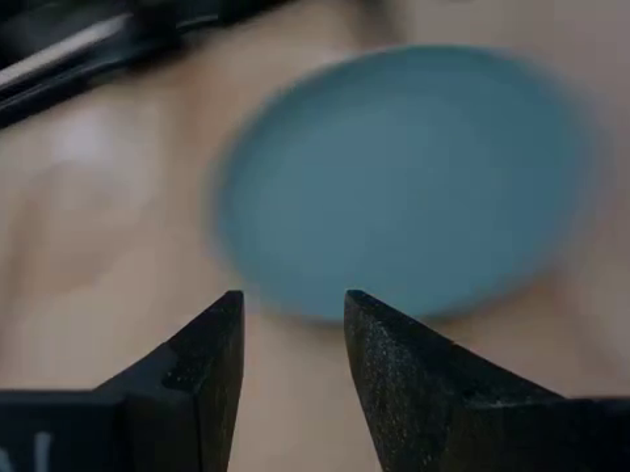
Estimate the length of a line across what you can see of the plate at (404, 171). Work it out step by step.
Real span ≈ 19.5 cm
Opposite edges: (217, 188), (590, 176)
Span in pixels = √((590 − 217)² + (188 − 176)²) = 373 px
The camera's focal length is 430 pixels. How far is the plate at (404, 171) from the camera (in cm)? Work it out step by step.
Depth = focal length × real span / span in pixels = 430 × 19.5 / 373 = 22.5 cm
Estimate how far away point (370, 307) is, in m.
0.09
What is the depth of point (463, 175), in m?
0.22
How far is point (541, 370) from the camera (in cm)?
15.3
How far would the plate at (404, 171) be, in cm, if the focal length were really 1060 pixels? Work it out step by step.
Depth = focal length × real span / span in pixels = 1060 × 19.5 / 373 = 55.4 cm
